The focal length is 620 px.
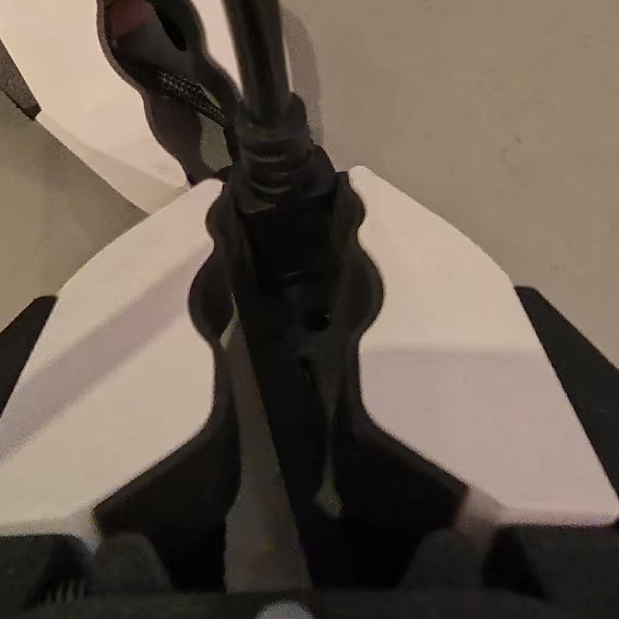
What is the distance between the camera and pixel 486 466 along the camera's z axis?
7.3cm

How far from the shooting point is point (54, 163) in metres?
0.22

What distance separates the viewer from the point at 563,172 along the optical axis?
0.636 ft

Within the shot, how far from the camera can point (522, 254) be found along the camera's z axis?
185mm

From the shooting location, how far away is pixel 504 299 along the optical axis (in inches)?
3.68

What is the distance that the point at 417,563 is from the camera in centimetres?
6.4

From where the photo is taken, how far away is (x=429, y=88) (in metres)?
0.21
